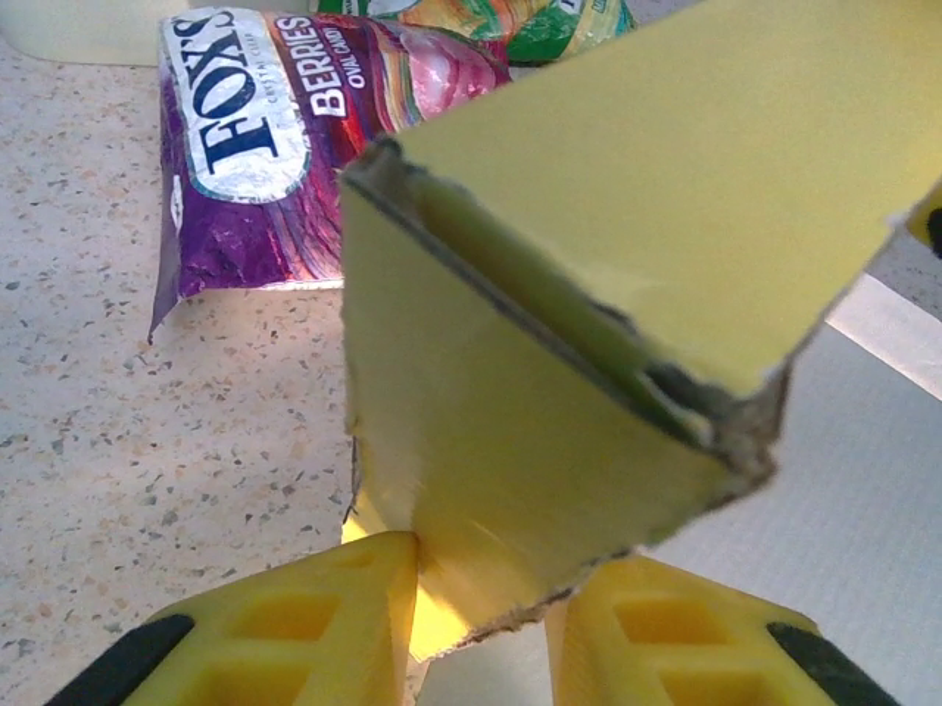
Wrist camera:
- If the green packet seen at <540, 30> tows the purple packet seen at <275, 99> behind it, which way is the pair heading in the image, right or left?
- Right
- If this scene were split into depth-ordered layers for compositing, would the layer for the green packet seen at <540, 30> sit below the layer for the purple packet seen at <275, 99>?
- Yes
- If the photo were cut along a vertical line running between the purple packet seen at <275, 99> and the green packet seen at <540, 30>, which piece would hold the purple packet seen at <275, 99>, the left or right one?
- Left
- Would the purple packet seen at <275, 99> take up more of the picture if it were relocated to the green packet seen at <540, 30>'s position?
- No
